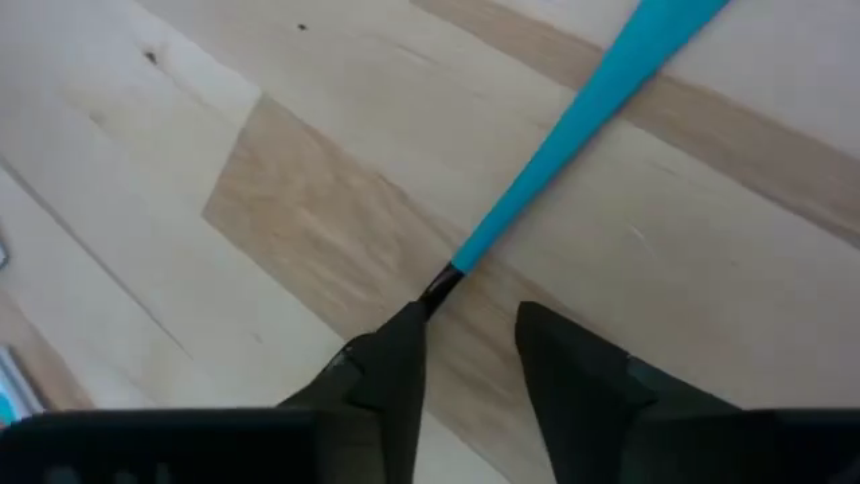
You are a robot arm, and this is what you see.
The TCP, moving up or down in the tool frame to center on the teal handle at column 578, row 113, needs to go 5 cm up.
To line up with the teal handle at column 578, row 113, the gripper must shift right.
